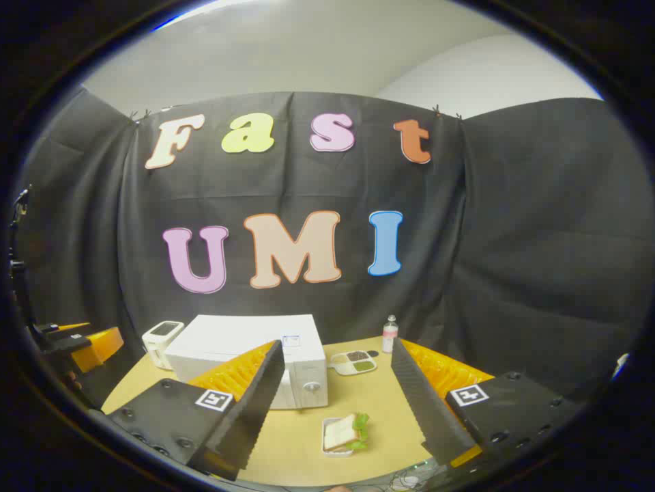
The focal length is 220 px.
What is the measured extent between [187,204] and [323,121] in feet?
2.317

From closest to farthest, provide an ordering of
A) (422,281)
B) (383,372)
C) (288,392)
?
1. (288,392)
2. (383,372)
3. (422,281)

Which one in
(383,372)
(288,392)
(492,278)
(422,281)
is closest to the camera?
(288,392)

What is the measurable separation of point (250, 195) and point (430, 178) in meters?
0.850

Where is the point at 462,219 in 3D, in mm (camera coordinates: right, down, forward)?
(715, -163, 992)

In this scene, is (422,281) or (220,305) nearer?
(220,305)

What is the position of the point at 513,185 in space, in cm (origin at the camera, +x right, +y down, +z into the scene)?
(85.4, -32.8, 69.5)

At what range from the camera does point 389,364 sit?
0.709 metres

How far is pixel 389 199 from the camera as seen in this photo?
91.1cm

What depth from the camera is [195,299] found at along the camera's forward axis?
0.778 meters

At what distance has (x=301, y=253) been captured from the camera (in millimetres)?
837

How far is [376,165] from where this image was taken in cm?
89.1

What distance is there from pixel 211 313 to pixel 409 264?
3.003 feet

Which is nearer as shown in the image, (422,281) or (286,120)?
(286,120)

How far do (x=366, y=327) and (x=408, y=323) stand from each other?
0.230 metres

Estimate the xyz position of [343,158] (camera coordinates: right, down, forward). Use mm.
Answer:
(65, -420, 863)

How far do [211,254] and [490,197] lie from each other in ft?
4.244

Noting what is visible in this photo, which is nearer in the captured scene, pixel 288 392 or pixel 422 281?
pixel 288 392

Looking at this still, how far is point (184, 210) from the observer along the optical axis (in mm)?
739

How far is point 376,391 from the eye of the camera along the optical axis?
0.550m

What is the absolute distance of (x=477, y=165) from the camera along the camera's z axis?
894 millimetres

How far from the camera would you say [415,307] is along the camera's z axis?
0.982 m

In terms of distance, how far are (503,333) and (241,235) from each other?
1232mm
